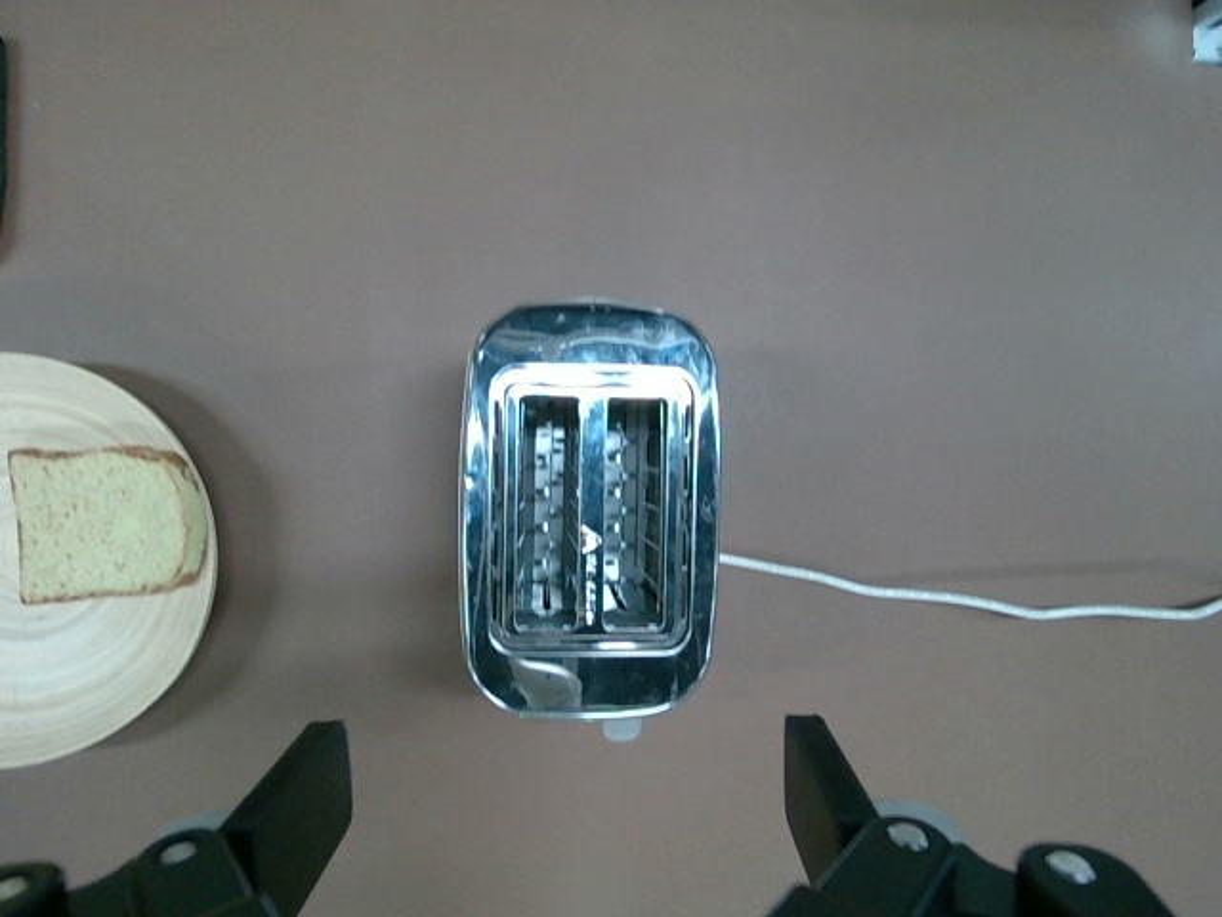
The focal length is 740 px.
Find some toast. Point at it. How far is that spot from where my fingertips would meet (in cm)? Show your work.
Where the fingertips would meet: pixel (566, 730), depth ≈ 16.4 cm
Toast: pixel (105, 522), depth ≈ 54.1 cm
Ahead = object depth − fingertip depth = 54.1 − 16.4 = 37.7 cm
Right of the fingertips ≈ -36.5 cm
Down from the fingertips ≈ -1.5 cm
Total distance = √(ahead² + right² + down²) = √(37.7² + (-36.5)² + (-1.5)²) = 52.5 cm
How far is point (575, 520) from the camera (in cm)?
44.9
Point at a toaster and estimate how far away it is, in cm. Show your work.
Position in the image: (589, 505)
Opposite edges: (585, 717), (592, 304)
Apparent size = √((592 − 585)² + (717 − 304)²) = 413 px
Actual size ≈ 24.4 cm
Distance = focal length × actual size ÷ apparent size = 740 × 24.4 ÷ 413 = 43.7 cm
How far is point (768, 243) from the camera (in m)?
0.629
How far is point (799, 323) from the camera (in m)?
0.632
